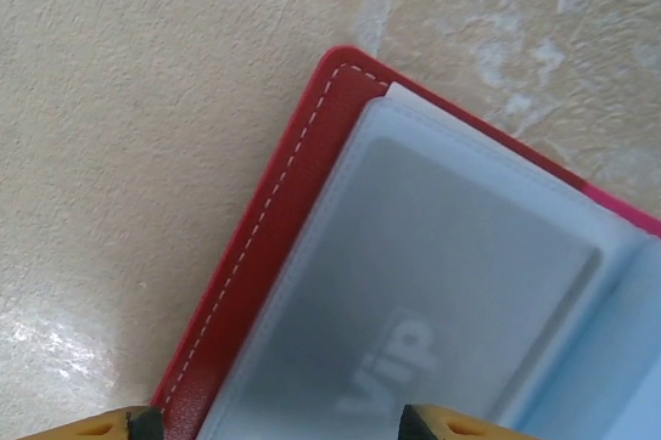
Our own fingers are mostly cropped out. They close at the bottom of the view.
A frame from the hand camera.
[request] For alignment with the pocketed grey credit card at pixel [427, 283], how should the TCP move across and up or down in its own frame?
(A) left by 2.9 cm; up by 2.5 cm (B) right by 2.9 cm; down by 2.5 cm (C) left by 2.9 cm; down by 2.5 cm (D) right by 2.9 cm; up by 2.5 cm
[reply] D
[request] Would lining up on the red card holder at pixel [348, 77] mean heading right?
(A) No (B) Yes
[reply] B
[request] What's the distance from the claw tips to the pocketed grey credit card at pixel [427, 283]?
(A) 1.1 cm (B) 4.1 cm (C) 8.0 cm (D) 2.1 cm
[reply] B
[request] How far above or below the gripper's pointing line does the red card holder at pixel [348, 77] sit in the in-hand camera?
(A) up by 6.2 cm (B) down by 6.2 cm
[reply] A
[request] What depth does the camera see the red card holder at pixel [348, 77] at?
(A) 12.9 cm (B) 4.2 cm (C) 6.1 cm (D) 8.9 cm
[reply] D
